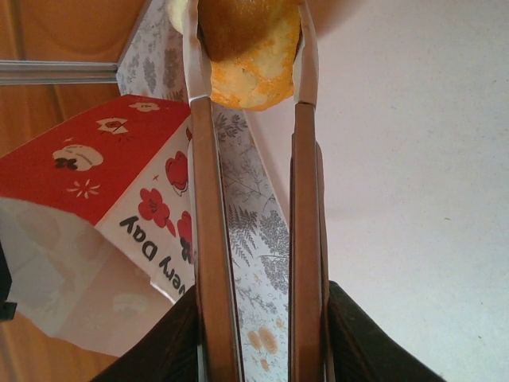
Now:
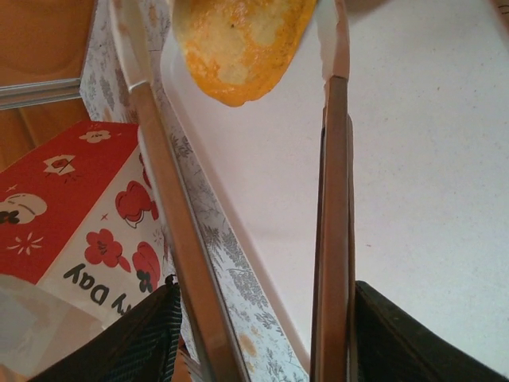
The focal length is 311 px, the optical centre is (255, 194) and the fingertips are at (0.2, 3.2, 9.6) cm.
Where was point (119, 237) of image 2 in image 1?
[167, 201]
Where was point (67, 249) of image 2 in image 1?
[123, 199]
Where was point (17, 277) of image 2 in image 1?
[78, 216]
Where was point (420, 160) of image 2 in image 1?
out of view
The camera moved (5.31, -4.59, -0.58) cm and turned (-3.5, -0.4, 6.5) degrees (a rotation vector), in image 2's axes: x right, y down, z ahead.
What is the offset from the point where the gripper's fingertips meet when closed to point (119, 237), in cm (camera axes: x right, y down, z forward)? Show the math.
In image 1: (167, 201)
Lens distortion: small
Corrected for the turn = (167, 201) rotated by (3.5, 0.4, -6.5) degrees = (170, 192)
Shift in x = 170 - 119 = 51 px
Pixels from centre = 170 - 255 = -85 px
Depth = (focal length · move right - pixels from centre · move ahead) / shift = (311 · 5.31 - (-85) · (-0.58)) / 51 = (1651.41 - 49.3) / 51 = 1602.11 / 51 = 31.4 cm
Right of the camera = (x - centre x) · depth / focal length = (119 - 255) · 31.4 / 311 = -13.7 cm
Down from the camera = (y - centre y) · depth / focal length = (237 - 194) · 31.4 / 311 = 4.3 cm
From the fingertips = (right, down, depth) - fingertips = (-13.7, 4.3, 31.4) - (0.2, 3.2, 9.6) = (-13.9, 1.1, 21.8) cm
Would closing now pinch that exact spot? no
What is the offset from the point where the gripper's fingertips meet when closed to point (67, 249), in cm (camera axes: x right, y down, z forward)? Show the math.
In image 1: (123, 199)
Lens distortion: small
Corrected for the turn = (123, 199) rotated by (3.5, 0.4, -6.5) degrees = (126, 195)
Shift in x = 126 - 67 = 59 px
Pixels from centre = 126 - 255 = -129 px
Depth = (focal length · move right - pixels from centre · move ahead) / shift = (311 · 5.31 - (-129) · (-0.58)) / 59 = (1651.41 - 74.82) / 59 = 1576.59 / 59 = 26.7 cm
Right of the camera ≈ -16.3 cm
Down from the camera ≈ 4.8 cm
From the fingertips = (right, down, depth) - fingertips = (-16.3, 4.8, 26.7) - (0.2, 3.2, 9.6) = (-16.5, 1.6, 17.1) cm
Would closing now pinch that exact spot? no
